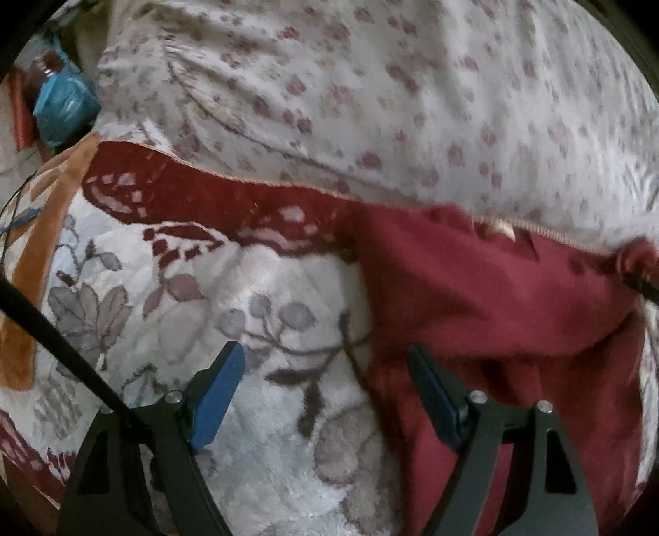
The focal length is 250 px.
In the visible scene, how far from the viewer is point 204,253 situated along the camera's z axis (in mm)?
248

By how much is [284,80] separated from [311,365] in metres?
0.341

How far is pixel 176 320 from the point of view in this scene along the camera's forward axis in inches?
7.44

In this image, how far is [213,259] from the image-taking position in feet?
0.779

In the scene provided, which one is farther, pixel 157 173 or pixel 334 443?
pixel 157 173

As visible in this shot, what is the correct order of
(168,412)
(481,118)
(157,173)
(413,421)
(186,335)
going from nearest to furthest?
1. (168,412)
2. (413,421)
3. (186,335)
4. (481,118)
5. (157,173)

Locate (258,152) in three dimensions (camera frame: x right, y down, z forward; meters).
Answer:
(-0.092, -0.168, 0.305)

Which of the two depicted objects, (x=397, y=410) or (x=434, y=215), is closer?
(x=397, y=410)

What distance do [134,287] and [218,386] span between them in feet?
0.730

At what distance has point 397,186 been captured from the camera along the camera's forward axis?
0.301 metres

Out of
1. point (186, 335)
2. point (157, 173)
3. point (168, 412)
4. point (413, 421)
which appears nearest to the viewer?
point (168, 412)

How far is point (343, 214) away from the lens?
28.9 cm

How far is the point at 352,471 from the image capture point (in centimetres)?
11.4

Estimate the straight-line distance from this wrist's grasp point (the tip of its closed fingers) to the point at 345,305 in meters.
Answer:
0.066

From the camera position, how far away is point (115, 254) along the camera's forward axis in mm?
223

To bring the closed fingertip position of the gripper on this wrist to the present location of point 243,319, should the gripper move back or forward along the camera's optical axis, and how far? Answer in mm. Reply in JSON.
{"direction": "forward", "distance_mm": 48}

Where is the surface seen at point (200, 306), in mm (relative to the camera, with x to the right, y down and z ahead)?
(-105, 26, 193)

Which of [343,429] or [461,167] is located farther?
[461,167]

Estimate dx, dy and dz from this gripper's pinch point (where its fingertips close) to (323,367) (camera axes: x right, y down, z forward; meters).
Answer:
(-0.001, 0.025, 0.030)

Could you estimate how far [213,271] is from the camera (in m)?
0.226

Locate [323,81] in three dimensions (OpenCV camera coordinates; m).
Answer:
(-0.003, -0.253, 0.258)

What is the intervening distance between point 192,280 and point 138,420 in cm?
18.7

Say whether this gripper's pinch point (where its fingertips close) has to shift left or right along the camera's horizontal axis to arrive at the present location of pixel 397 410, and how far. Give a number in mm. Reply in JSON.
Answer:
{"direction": "right", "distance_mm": 41}

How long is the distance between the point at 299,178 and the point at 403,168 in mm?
137

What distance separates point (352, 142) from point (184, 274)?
247 millimetres

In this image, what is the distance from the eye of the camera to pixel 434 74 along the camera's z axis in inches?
8.82

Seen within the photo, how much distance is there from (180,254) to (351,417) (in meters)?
0.241
